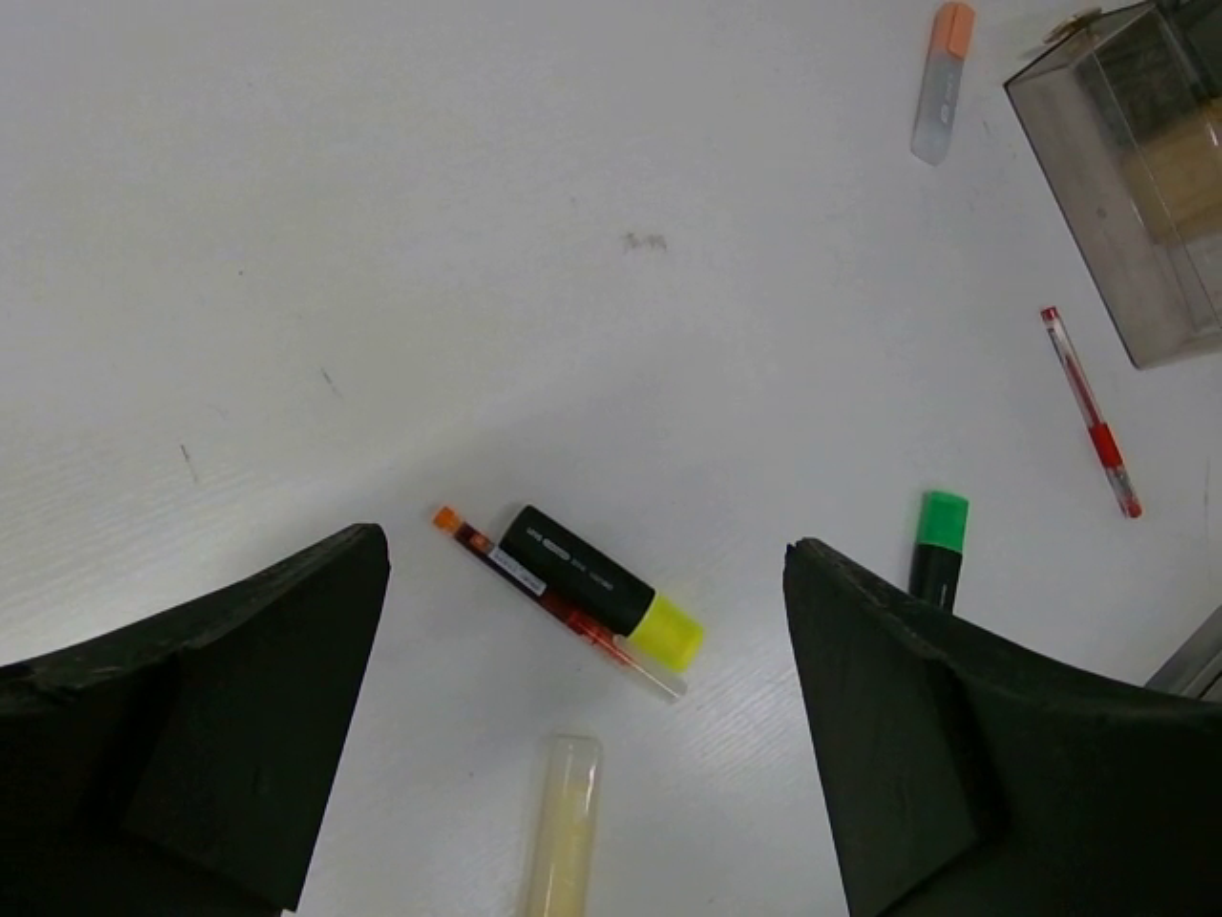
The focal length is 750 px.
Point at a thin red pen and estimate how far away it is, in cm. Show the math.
Pixel: (1100, 434)
Edges: (1046, 307), (1136, 516)
Size in pixels = √((1136 - 1046)² + (516 - 307)²) = 228 px
True size ≈ 15.1 cm
Depth = focal length · true size / size in pixels = 750 · 15.1 / 228 = 49.7 cm
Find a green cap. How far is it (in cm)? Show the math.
Pixel: (944, 511)
Edges: (939, 545), (948, 493)
Size in pixels = √((948 - 939)² + (545 - 493)²) = 53 px
True size ≈ 3.1 cm
Depth = focal length · true size / size in pixels = 750 · 3.1 / 53 = 43.9 cm
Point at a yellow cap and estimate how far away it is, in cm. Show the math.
Pixel: (669, 635)
Edges: (654, 658), (682, 613)
Size in pixels = √((682 - 654)² + (658 - 613)²) = 53 px
True size ≈ 2.5 cm
Depth = focal length · true size / size in pixels = 750 · 2.5 / 53 = 35.4 cm
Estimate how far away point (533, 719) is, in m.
0.335
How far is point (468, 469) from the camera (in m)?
0.342
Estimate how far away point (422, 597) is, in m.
0.326
